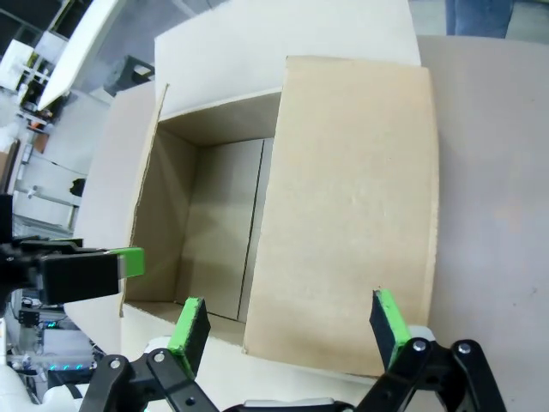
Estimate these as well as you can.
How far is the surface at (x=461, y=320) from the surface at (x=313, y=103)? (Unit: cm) ~24.3 centimeters.
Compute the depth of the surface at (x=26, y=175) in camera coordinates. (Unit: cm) ~350.8 centimeters.
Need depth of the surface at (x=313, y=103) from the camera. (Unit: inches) ~8.9 inches.
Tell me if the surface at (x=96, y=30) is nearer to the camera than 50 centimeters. No.
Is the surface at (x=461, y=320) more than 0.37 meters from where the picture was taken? No.
